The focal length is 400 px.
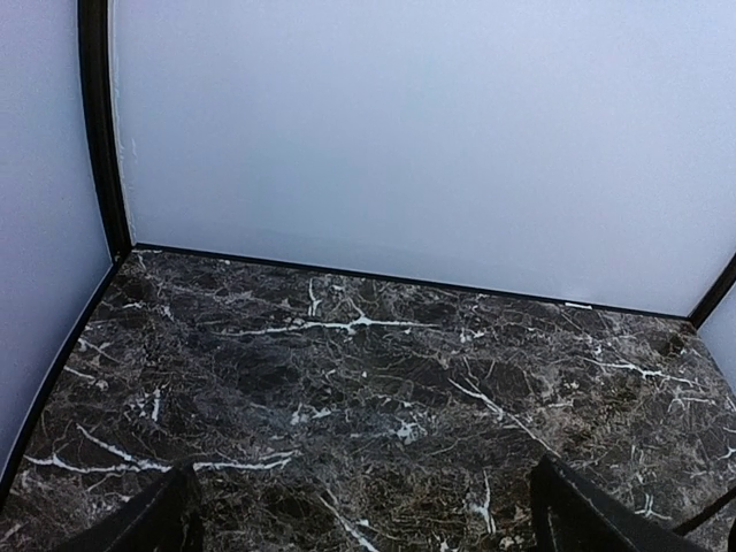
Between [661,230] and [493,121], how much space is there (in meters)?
0.40

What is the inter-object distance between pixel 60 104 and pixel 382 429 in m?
0.53

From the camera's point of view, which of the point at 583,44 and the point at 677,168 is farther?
the point at 677,168

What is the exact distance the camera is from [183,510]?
8.2 cm

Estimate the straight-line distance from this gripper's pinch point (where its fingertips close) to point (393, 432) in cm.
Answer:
32.1

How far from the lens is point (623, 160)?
1.583 feet

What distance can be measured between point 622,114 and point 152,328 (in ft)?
2.26

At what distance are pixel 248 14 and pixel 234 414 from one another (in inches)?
17.45

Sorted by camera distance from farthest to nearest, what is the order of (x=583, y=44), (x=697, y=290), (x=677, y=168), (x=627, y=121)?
(x=697, y=290) → (x=677, y=168) → (x=627, y=121) → (x=583, y=44)

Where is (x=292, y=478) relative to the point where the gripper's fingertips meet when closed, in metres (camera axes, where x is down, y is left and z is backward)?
(0.135, 0.064, -0.242)

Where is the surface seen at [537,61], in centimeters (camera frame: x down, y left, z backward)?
(-26.8, -22.2, -40.5)

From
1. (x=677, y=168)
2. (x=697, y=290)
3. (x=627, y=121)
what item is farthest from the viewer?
(x=697, y=290)

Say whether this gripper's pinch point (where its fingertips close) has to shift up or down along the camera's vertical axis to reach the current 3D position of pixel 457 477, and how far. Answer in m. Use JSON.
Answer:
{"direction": "down", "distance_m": 0.151}

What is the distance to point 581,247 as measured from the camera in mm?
586

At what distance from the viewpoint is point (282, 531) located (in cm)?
29.3

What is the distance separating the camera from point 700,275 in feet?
2.06

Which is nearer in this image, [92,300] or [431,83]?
[431,83]

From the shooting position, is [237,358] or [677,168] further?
[677,168]

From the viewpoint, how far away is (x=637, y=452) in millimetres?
400

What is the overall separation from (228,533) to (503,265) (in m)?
0.54

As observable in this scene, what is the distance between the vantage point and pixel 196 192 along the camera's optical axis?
0.52m

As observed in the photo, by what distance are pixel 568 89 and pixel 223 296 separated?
53.0cm

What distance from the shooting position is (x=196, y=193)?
1.714 ft

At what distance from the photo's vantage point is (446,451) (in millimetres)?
383

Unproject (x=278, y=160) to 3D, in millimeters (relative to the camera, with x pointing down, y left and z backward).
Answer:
(-153, 104, -495)

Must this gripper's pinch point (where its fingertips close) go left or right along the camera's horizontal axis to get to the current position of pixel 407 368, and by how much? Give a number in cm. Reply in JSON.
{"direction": "right", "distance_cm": 5.6}

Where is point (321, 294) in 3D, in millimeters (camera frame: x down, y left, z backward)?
(23, 50, -533)
